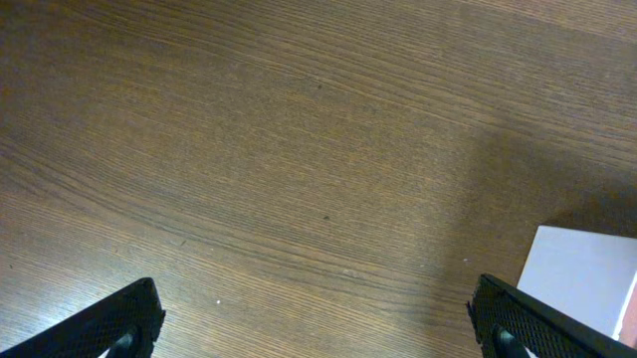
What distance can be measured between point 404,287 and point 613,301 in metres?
0.132

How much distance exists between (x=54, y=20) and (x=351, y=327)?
39.4 cm

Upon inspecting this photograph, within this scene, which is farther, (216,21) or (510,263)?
(216,21)

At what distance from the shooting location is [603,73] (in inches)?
10.65

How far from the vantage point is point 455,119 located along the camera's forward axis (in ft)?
0.904

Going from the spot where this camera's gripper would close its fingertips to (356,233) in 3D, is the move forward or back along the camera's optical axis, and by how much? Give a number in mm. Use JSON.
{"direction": "forward", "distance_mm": 179}

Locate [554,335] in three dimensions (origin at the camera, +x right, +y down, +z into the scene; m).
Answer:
(0.047, 0.031, 0.063)

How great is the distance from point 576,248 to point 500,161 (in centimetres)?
8.6

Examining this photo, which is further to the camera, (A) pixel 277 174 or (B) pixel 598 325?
(A) pixel 277 174

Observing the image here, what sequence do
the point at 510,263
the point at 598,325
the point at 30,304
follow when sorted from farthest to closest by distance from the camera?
the point at 30,304
the point at 510,263
the point at 598,325

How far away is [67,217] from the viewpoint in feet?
0.955

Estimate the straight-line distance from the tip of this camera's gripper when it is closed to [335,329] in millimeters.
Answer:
199

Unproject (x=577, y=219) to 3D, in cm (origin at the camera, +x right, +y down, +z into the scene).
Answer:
(21.4, 3.3, 26.4)

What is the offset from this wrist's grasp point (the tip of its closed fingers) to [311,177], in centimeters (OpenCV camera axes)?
(-0.6, -3.5, 18.5)

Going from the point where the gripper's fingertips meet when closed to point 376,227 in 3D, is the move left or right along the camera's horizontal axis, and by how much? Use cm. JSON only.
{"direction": "right", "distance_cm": 5.0}

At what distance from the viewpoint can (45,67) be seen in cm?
30.2

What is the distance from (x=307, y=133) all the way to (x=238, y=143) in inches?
2.42

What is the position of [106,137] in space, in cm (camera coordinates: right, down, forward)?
(-19.5, -3.8, 29.3)

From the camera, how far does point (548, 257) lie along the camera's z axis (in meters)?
0.238

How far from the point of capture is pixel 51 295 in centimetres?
28.8

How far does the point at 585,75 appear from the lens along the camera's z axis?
27.1 centimetres

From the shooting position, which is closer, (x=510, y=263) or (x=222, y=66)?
(x=510, y=263)

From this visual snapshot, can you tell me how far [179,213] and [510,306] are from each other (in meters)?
0.268

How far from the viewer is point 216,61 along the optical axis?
29.2 centimetres

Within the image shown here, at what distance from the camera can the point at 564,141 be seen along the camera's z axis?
26.9cm

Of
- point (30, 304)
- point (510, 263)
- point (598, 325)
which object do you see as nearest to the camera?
point (598, 325)

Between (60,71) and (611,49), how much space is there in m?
0.493
